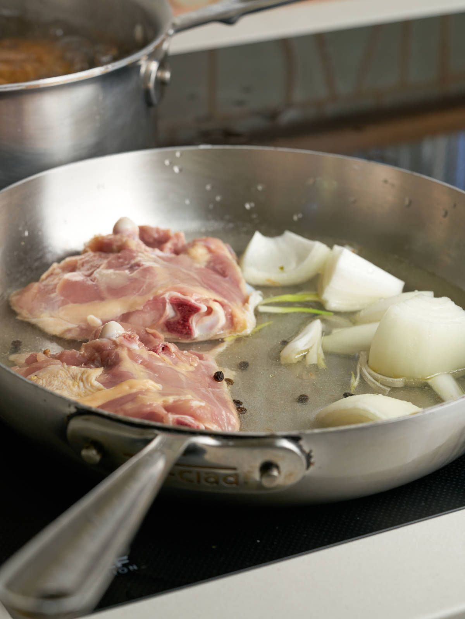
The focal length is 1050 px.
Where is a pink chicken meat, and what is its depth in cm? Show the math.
Pixel: (142, 288)
Opposite edges: (12, 295), (255, 293)
Size in the image = sqrt((255 - 12)^2 + (295 - 293)^2) = 243 px
True size ≈ 12.3 cm
Distance from the camera = focal length * true size / size in the image = 1050 * 12.3 / 243 = 53.1 cm
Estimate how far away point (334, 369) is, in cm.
50.2
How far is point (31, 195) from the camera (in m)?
0.559
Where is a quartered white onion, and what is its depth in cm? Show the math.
Pixel: (364, 410)
Opposite edges: (317, 415), (420, 409)
Size in the image = sqrt((420 - 317)^2 + (415 - 409)^2) = 103 px
True size ≈ 4.4 cm
Distance from the camera = focal length * true size / size in the image = 1050 * 4.4 / 103 = 44.9 cm
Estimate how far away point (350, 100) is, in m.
0.752
